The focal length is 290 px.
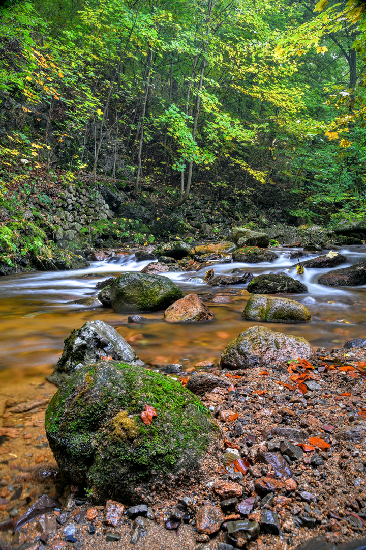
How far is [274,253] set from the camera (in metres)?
11.5

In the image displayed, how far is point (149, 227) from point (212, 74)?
11.0 meters

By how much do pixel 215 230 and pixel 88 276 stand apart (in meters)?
9.81

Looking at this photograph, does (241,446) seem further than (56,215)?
No

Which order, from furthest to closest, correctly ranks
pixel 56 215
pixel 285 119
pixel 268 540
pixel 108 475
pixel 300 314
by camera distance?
1. pixel 285 119
2. pixel 56 215
3. pixel 300 314
4. pixel 108 475
5. pixel 268 540

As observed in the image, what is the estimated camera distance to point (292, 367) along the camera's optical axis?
10.1 ft

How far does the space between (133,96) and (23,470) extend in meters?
17.9

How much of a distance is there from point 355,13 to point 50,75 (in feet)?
36.2

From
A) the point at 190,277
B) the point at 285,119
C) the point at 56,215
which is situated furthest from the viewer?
the point at 285,119

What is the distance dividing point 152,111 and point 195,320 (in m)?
18.2

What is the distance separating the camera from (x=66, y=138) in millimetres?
13133

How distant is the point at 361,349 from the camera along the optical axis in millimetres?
3633

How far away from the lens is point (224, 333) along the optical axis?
4.69 meters

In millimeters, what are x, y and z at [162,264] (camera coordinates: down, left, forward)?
(-403, 759, 10758)

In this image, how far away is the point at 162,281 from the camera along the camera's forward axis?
603cm

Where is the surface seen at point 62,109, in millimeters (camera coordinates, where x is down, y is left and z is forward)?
(-7084, 5147, 12492)

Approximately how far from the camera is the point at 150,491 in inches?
59.9

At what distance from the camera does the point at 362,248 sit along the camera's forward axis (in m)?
11.8

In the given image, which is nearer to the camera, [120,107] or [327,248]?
[327,248]

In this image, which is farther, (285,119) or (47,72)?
(285,119)

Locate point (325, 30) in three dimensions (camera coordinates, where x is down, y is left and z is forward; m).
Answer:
(-3.11, -1.81, 3.72)

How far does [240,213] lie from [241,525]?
19.6 metres

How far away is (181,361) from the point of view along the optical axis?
3.76 metres
